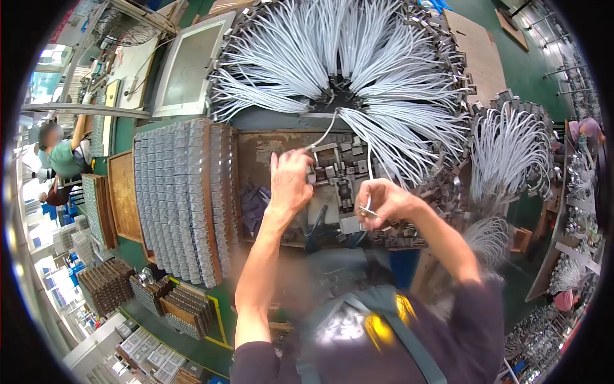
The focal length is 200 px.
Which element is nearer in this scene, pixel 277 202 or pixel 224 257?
pixel 277 202

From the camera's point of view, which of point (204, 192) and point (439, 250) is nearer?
point (439, 250)

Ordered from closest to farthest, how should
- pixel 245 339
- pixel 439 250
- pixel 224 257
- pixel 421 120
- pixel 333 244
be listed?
pixel 245 339, pixel 439 250, pixel 421 120, pixel 224 257, pixel 333 244

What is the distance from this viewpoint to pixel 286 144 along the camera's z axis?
24.90 inches

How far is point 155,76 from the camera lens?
70.0 centimetres

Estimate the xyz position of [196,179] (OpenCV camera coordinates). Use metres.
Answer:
(-0.297, -0.027, 0.449)

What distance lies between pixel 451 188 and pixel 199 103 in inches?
39.13

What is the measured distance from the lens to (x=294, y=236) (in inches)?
26.13

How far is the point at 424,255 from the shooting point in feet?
2.384

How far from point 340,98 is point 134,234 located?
1336 millimetres

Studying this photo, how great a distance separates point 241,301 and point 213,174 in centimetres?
35.4

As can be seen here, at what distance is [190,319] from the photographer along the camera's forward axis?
139.8 centimetres

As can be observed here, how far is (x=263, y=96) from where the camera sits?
51.5 cm

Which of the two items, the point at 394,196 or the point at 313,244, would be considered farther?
the point at 313,244

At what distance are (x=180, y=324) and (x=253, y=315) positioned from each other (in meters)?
2.150

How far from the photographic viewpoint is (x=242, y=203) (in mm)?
645

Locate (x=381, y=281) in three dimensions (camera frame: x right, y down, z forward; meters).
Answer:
(0.150, 0.196, 0.371)

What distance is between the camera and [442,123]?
0.451m

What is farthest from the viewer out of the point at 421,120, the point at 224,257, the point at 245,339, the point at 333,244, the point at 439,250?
the point at 333,244

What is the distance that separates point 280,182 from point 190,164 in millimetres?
255

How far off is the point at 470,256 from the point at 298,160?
16.95 inches

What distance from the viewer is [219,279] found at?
52.6 centimetres

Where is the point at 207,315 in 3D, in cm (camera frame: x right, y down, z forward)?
(-112.4, 136.0, 159.3)
